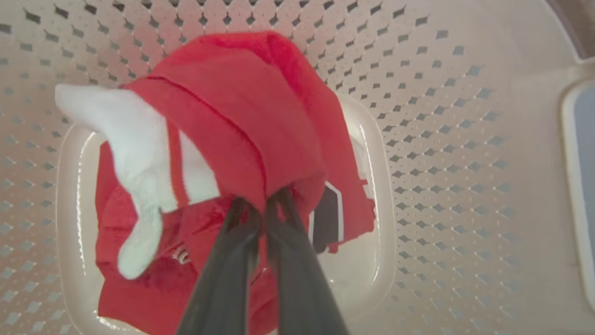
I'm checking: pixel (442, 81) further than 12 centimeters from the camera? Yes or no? Yes
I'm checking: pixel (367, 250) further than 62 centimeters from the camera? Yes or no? No
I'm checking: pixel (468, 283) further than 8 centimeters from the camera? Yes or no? Yes
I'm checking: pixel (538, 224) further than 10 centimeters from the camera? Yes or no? Yes
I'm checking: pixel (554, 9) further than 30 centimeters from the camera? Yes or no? No
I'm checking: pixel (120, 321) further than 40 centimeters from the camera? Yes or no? No
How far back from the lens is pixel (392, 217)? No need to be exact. It's about 25 centimeters away.
